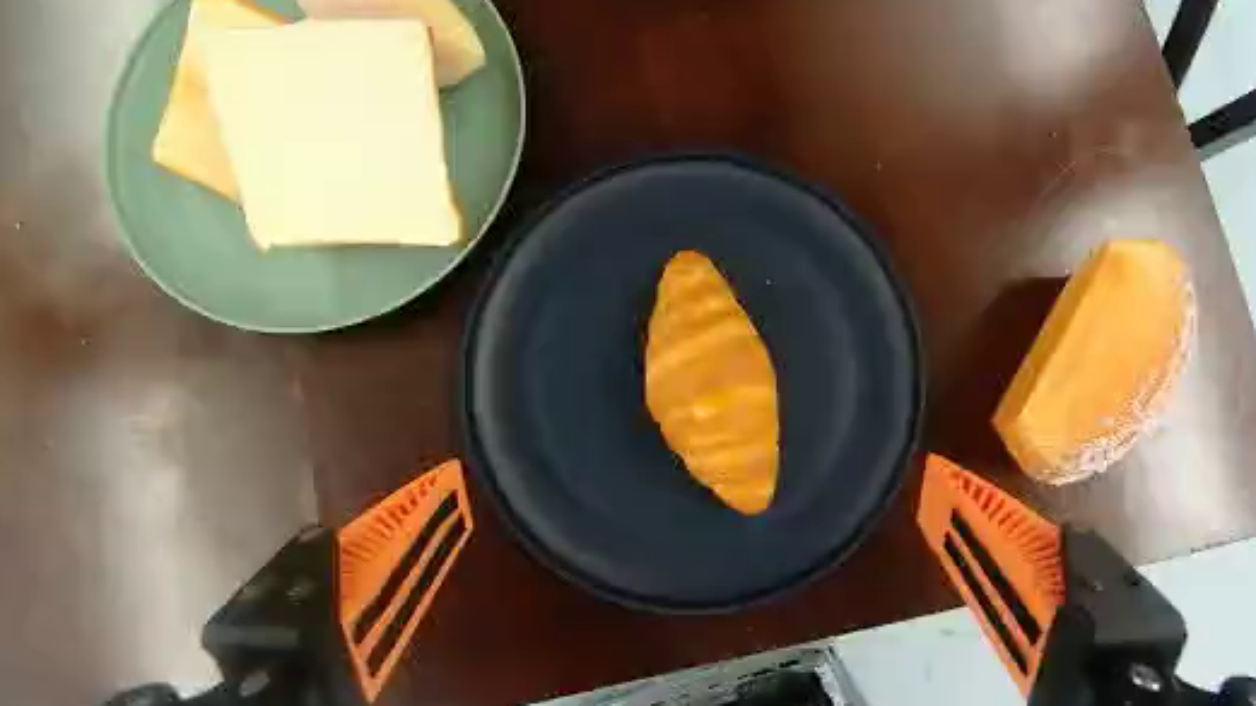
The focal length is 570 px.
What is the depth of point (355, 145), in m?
0.30
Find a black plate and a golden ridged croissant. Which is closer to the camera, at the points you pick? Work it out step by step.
Black plate: at (582, 473), depth: about 32.5 cm
Golden ridged croissant: at (709, 381), depth: about 28.9 cm
Depths: 28.9 < 32.5
Answer: golden ridged croissant
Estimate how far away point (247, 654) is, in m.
0.10
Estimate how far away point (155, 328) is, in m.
0.34
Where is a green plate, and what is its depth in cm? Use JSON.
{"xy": [184, 232], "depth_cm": 34.3}
